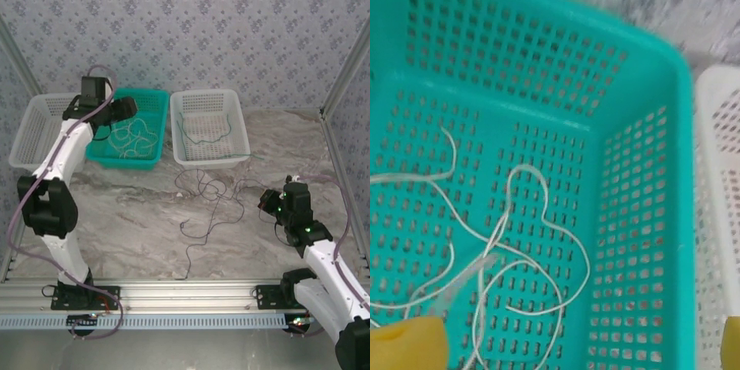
After going 400 millimeters forward, am I still short of the teal basket at <643, 147>?
No

In image terms, is the teal basket at <643, 147> left of the end effector?
No

